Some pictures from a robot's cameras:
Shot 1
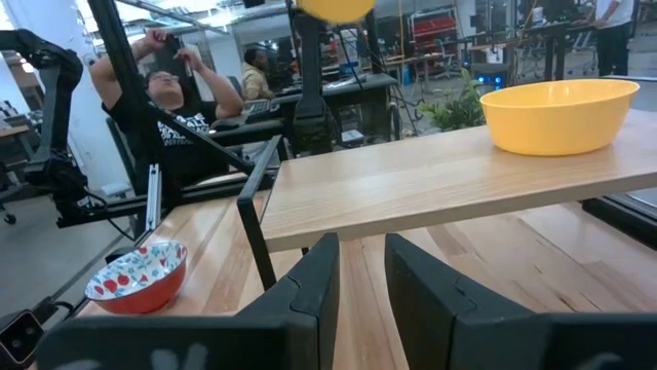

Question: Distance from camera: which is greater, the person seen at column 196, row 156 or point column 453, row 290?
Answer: person seen at column 196, row 156

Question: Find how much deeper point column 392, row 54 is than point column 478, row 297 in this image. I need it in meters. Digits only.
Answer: 3.696

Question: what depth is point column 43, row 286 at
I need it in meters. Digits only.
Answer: 2.096

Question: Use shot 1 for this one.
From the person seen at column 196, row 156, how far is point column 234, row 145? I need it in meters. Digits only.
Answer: 0.402

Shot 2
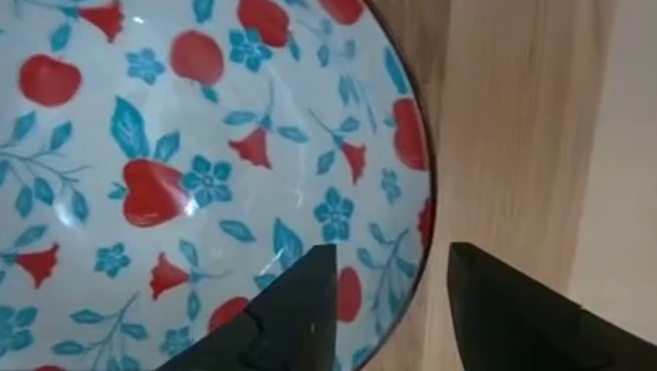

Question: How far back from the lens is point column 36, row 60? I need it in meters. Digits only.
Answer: 0.131

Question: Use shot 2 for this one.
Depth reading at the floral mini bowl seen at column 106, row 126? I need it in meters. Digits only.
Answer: 0.144

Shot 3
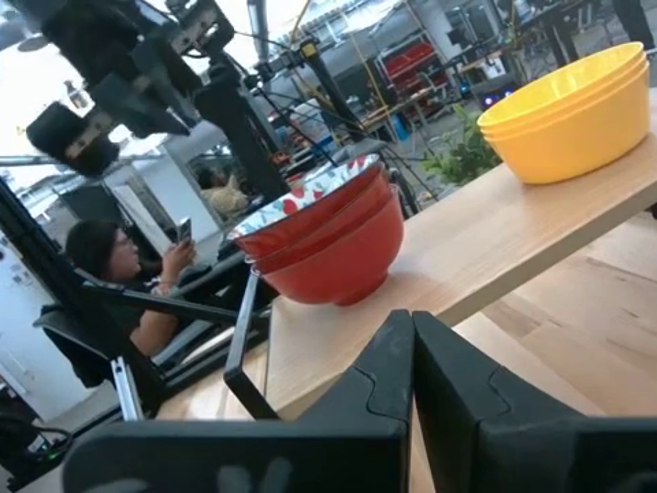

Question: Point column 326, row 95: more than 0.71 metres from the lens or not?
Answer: yes

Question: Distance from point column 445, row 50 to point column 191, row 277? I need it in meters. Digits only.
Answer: 3.170

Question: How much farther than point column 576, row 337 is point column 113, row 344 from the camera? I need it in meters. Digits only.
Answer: 0.383

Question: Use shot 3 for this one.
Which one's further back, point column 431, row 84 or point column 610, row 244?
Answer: point column 431, row 84

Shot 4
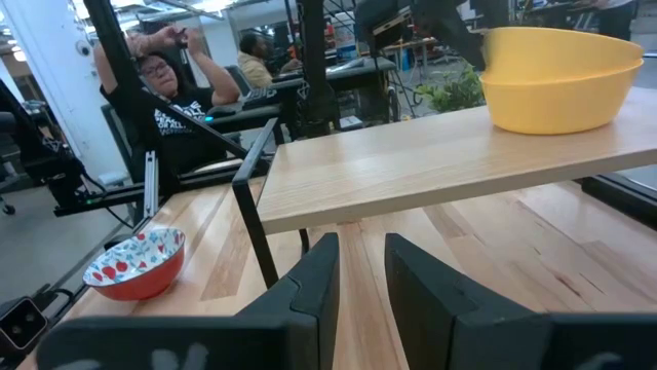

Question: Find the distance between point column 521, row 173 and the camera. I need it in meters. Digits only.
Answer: 0.231

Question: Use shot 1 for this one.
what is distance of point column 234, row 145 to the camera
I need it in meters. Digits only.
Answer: 1.226

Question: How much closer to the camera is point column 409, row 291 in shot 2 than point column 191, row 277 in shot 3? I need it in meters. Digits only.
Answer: 1.196

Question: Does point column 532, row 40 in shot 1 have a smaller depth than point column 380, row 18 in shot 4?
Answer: no

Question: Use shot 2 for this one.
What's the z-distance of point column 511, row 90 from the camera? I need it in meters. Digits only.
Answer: 0.141

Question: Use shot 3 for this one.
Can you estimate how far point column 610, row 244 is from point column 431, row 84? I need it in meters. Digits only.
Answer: 3.531

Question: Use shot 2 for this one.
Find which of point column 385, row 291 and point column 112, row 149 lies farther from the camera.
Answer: point column 112, row 149

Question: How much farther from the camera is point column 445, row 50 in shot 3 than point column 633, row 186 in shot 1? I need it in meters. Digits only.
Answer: 3.372

